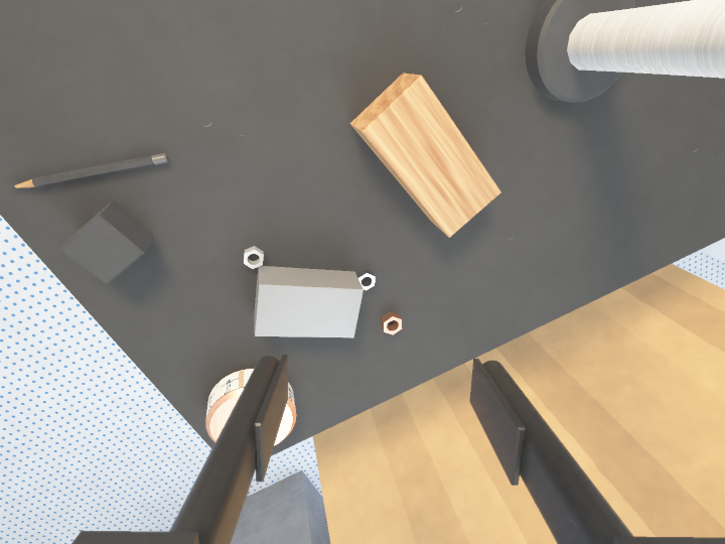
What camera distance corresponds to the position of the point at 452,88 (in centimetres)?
35.4

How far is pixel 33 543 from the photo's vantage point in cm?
128.5

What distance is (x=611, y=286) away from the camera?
0.494 meters

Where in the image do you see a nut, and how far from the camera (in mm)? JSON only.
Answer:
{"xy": [256, 262], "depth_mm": 377}

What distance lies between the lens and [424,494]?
0.742m

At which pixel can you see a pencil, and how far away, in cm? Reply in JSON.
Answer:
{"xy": [94, 171], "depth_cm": 31.4}

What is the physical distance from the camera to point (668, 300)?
88.2 centimetres

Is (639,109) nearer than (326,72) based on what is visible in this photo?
No

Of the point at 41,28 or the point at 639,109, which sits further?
the point at 639,109

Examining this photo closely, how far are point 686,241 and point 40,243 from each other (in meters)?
0.635

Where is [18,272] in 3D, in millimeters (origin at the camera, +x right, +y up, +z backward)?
(-748, -1, -940)

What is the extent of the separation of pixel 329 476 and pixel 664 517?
54.1 centimetres

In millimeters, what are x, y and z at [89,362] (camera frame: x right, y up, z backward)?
(-677, -223, -1071)

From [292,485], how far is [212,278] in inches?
47.31

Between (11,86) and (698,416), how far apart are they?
0.926 m

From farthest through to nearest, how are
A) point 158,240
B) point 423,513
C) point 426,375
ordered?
point 423,513
point 426,375
point 158,240

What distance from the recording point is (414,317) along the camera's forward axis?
44.8cm

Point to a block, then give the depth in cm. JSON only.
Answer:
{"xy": [306, 302], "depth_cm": 36.9}

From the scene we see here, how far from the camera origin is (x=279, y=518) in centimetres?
129.3

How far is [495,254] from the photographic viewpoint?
0.437 m
